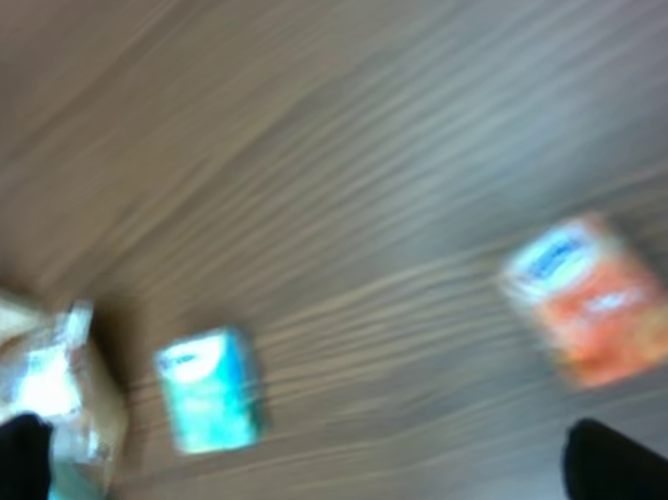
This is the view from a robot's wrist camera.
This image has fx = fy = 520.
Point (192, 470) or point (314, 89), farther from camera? Point (192, 470) is further.
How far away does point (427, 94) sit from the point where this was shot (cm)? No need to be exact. Roughly 29 cm from the viewpoint.
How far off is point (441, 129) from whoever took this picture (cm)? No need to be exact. Close to 29 cm.
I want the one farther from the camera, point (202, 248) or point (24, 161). Point (24, 161) is the farther one.
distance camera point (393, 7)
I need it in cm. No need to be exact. It's roughly 29 cm from the lens.
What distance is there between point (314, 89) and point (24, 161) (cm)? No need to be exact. They're about 26 cm apart.
